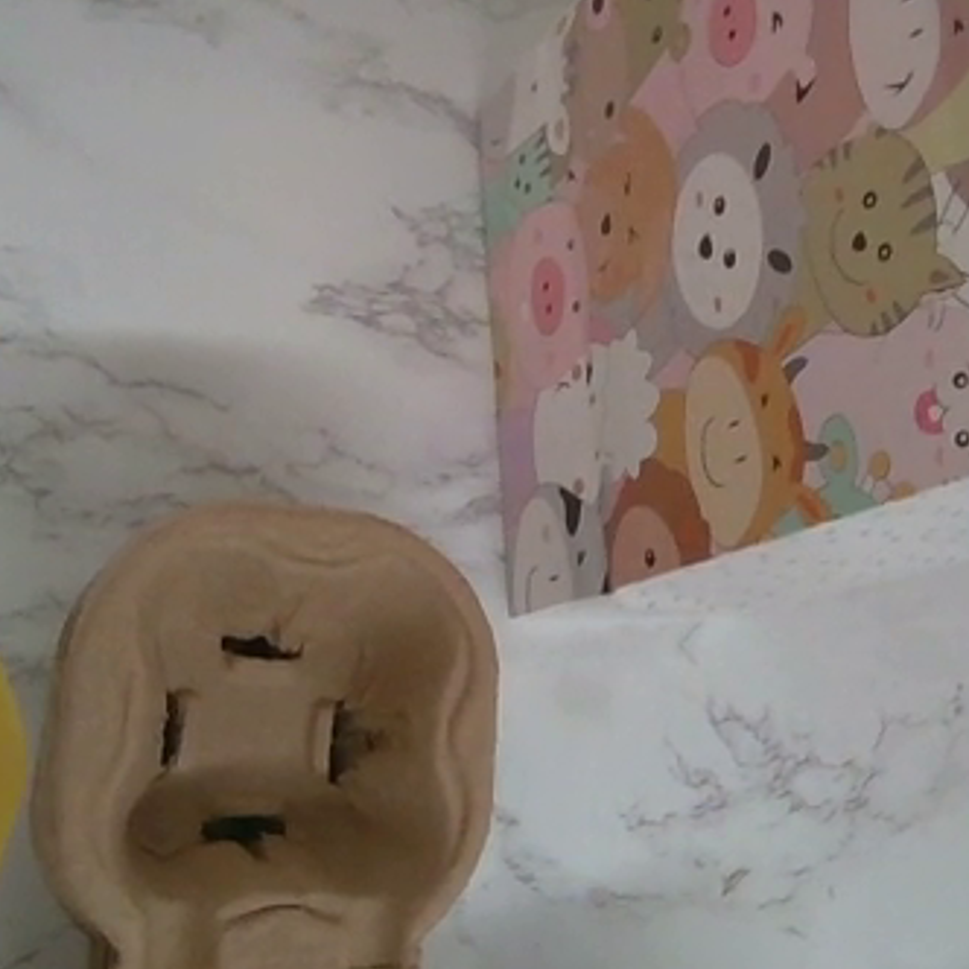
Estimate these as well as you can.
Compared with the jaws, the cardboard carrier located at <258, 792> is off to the left.
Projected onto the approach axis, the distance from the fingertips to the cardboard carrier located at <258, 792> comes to 14 cm.
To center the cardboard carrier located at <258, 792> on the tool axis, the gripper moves 9 cm left and 18 cm down.
